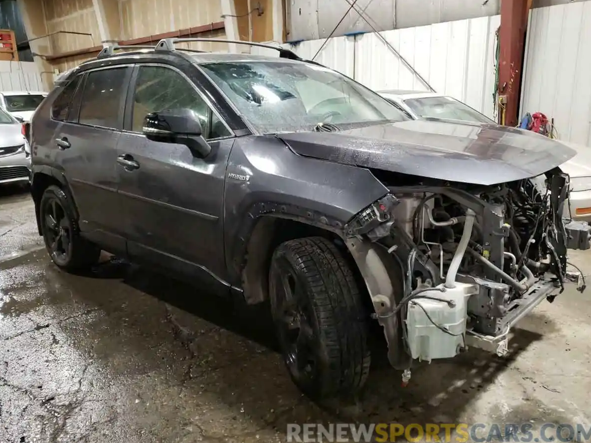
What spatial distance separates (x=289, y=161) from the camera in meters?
2.32

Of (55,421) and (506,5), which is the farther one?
(506,5)

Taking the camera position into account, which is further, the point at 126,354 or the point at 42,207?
the point at 42,207

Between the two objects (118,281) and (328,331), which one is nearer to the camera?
(328,331)

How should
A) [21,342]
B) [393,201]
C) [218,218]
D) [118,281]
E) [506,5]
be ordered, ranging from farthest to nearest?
[506,5] > [118,281] > [21,342] > [218,218] > [393,201]

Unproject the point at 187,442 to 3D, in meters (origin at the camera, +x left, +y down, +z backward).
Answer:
(0.48, 0.99, -2.20)

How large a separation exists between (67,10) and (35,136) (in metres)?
14.3

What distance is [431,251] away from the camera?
222 centimetres

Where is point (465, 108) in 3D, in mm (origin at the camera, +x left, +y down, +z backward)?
(-2094, -1388, -6032)

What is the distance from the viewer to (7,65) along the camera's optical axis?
15.9m

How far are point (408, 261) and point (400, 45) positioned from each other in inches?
272

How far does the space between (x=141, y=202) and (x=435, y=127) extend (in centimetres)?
183

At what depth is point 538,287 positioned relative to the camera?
101 inches

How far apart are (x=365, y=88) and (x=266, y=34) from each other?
294 inches

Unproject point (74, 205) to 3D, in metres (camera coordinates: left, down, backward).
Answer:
(1.71, -0.12, -3.82)

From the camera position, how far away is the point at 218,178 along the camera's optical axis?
256 centimetres

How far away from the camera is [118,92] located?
11.0 feet

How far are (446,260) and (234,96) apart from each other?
1.45 metres

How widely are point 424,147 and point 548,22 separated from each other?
5.77 m

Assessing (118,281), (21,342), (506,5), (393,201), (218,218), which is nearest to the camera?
(393,201)

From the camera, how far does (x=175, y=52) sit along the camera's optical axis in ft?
10.0

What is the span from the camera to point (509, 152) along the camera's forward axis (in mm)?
2250

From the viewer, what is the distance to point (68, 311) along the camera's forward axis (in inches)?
141
